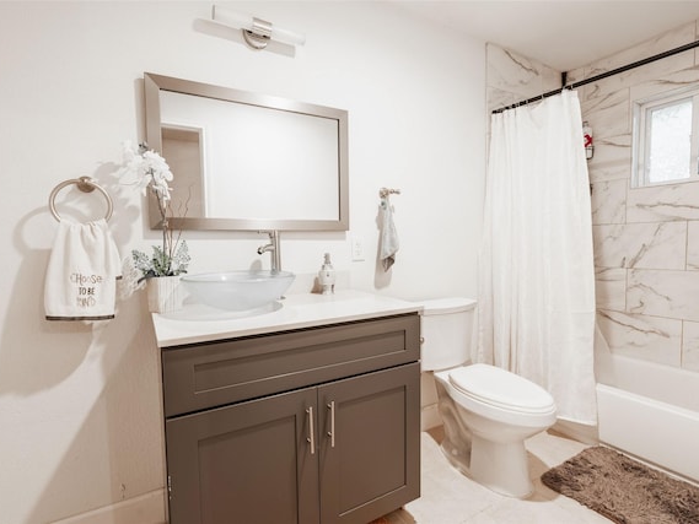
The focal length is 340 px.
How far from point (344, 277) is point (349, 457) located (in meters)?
0.84

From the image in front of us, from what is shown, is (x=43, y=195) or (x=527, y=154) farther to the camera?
(x=527, y=154)

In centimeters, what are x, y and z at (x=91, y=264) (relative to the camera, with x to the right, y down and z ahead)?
(-90, 1, 116)

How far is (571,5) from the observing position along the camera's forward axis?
1.93m

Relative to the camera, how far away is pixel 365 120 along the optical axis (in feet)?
6.03

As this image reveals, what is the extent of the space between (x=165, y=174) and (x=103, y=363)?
2.50 ft

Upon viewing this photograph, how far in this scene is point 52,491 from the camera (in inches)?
47.8

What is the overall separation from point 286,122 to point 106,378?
132cm

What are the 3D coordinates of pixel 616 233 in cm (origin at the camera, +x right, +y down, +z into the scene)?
(181, -19, 244)

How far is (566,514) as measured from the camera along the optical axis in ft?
4.92

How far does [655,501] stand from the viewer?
1551 mm

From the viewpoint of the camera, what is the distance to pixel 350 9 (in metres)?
1.76

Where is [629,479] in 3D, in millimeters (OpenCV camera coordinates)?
(1323, 1030, 1695)

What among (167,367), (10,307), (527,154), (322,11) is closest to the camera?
(167,367)

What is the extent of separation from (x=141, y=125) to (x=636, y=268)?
293 centimetres

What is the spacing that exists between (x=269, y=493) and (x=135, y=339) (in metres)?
0.78

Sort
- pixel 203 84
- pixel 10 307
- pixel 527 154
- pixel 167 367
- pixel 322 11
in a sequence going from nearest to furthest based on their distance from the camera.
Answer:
1. pixel 167 367
2. pixel 10 307
3. pixel 203 84
4. pixel 322 11
5. pixel 527 154

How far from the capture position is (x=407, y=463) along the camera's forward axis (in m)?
1.35

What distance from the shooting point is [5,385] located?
114cm

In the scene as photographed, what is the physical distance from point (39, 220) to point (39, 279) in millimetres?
209

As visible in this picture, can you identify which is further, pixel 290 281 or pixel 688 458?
pixel 688 458

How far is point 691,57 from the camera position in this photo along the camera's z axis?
210 cm
